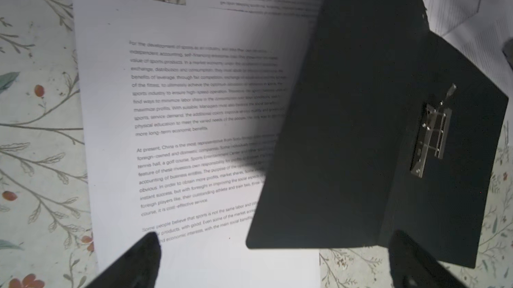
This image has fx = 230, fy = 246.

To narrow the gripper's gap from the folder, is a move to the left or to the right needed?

Right.

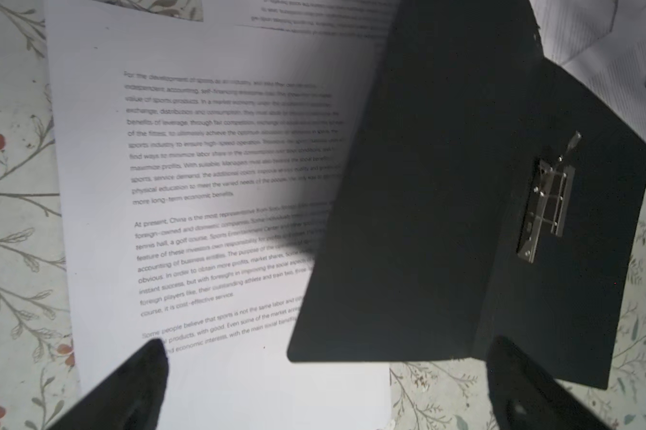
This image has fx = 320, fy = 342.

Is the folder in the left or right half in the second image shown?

Right.

